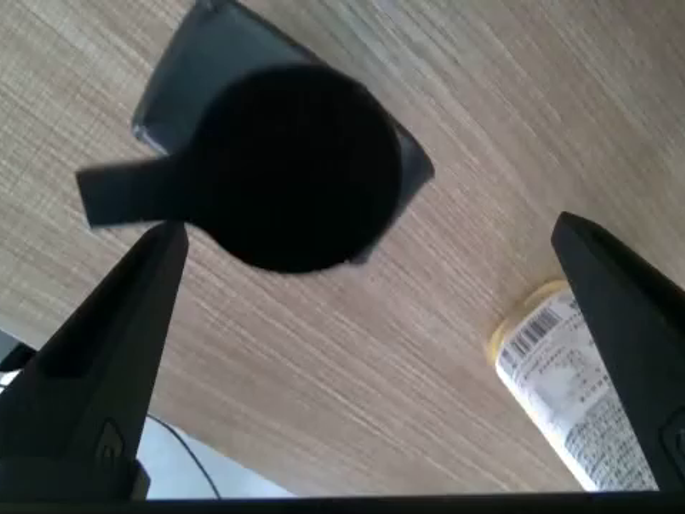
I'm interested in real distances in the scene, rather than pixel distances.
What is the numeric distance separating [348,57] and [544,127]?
0.297ft

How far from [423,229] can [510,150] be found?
5.1cm

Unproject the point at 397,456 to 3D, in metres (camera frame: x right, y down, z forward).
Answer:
(0.029, 0.107, 0.252)

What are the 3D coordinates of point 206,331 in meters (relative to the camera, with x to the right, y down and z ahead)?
(-0.062, 0.034, 0.213)

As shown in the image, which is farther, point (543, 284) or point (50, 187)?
point (543, 284)

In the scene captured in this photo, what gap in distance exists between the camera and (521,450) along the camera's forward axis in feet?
0.863

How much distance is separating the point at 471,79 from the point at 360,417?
16.8 centimetres

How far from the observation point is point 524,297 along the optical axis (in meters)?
0.231

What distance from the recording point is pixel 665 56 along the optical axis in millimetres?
204

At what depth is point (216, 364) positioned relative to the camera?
8.61 inches

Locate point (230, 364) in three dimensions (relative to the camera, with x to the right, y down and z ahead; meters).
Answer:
(-0.053, 0.051, 0.220)

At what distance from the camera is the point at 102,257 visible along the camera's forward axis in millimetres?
196

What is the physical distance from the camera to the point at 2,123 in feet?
0.574

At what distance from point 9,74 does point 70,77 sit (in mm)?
22

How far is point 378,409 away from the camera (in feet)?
0.787

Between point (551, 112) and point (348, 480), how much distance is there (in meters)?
0.208

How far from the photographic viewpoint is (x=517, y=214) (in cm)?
21.7

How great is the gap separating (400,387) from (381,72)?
0.149 m

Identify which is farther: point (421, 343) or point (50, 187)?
point (421, 343)

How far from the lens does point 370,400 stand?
237 mm
